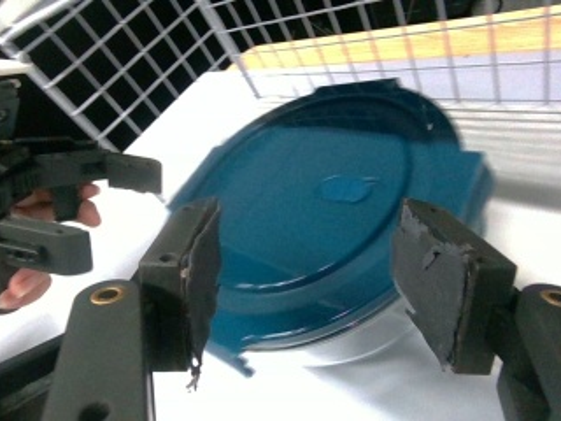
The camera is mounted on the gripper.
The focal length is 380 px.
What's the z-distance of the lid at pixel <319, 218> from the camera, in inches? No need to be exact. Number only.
7
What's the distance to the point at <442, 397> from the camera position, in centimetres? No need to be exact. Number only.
17
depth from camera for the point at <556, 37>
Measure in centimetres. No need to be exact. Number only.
27
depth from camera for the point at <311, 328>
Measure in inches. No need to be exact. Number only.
5
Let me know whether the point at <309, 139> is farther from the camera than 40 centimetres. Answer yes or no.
No.
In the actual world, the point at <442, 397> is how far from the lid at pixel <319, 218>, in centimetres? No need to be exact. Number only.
9
